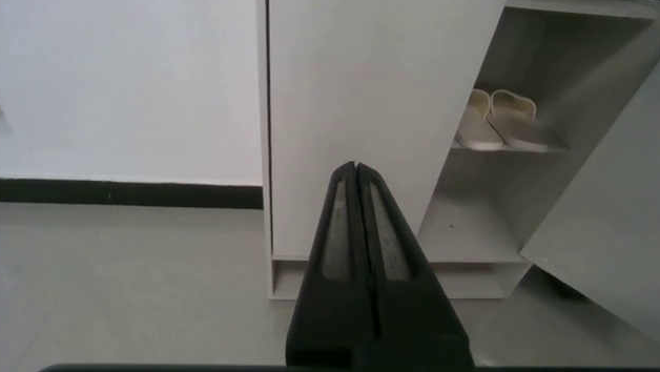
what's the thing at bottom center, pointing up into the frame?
That's the robot's dark gripper, with its two tapered fingers closed together.
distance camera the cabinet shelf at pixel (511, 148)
0.497 m
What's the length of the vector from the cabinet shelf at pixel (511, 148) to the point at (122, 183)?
0.723 m
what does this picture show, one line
A closed robot gripper in front of a partly open white cabinet with a pair of pale slippers on a shelf inside.
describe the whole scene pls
A white cabinet stands on a pale, shiny floor against a white wall with a dark baseboard. Its right side is open, showing shelves with a pair of light-colored slippers on one of them. A dark two-fingered gripper reaches in from the bottom of the frame.
